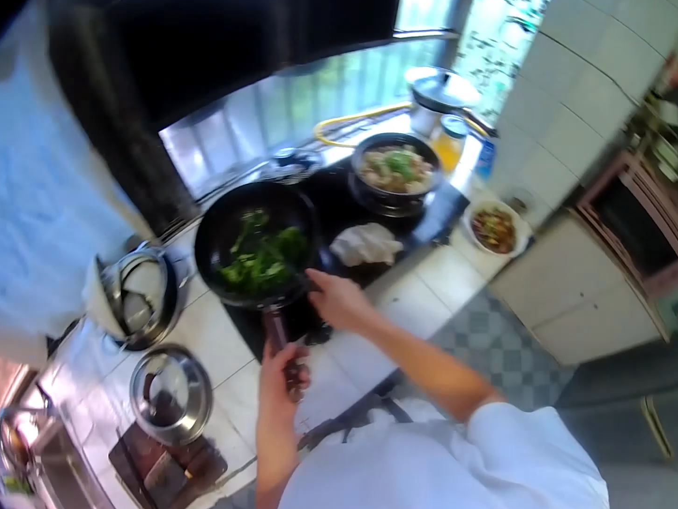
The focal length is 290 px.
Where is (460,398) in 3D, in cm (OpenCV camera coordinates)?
(16.2, 19.8, 33.6)

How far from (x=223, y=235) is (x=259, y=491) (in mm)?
508

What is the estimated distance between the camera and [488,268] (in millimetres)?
700

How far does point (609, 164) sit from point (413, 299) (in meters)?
0.696

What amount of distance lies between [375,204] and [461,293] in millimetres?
323

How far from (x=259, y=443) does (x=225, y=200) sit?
0.488 metres

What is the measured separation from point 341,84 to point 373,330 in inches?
34.51

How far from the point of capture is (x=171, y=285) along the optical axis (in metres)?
0.617

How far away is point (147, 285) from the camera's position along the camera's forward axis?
0.572 meters

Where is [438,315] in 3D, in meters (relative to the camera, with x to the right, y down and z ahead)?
(0.248, 0.153, 0.682)

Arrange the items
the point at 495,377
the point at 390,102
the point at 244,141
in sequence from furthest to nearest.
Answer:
1. the point at 495,377
2. the point at 390,102
3. the point at 244,141

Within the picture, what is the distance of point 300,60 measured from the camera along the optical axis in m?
0.681

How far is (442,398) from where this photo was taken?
1.154 ft

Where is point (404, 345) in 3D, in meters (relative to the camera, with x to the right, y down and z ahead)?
(0.084, 0.119, 0.357)

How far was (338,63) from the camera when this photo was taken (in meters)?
0.815

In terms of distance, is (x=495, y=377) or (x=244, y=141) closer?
(x=244, y=141)

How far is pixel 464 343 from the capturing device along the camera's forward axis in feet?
4.316

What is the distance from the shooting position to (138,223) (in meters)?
0.630

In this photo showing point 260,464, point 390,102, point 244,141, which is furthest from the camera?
point 390,102

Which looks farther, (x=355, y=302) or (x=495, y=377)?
(x=495, y=377)

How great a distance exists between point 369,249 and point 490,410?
1.361 ft

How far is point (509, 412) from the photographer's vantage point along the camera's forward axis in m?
0.267
